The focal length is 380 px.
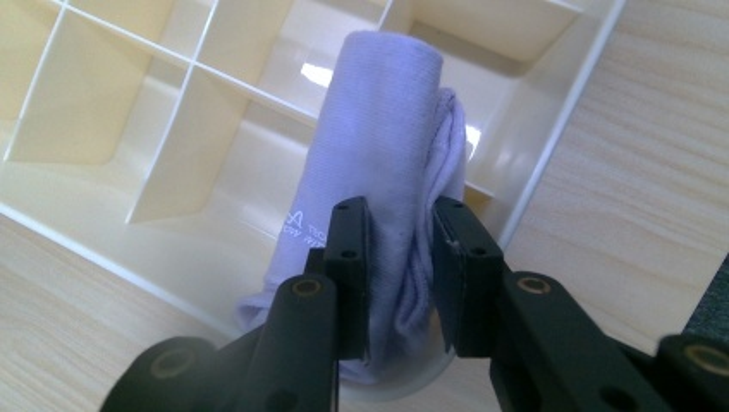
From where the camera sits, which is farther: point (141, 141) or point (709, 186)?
point (141, 141)

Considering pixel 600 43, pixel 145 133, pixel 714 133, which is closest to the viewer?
pixel 600 43

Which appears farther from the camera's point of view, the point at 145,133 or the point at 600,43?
the point at 145,133

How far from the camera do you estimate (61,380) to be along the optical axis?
0.647 feet

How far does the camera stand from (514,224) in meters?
0.085

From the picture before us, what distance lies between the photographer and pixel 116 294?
19.2 cm

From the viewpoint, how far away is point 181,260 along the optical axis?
129 millimetres

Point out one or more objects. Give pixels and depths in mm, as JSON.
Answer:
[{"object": "white divided tray", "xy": [129, 136], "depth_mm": 191}, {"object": "rolled pale-purple cloth", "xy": [379, 146], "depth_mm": 97}]

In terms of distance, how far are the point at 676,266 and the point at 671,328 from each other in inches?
1.05

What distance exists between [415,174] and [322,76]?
9.9 centimetres

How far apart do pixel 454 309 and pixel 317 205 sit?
1.80 inches

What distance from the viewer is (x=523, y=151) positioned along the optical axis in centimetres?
10.9

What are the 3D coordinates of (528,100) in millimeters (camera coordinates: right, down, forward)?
(60, -38, 135)

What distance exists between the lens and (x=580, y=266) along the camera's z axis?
16.2 centimetres

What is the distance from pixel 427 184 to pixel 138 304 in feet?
0.554

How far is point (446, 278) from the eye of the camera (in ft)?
0.275

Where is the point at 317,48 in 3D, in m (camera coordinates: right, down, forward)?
(-0.022, -0.073, 0.174)

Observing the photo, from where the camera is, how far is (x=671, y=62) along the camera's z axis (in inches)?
6.08
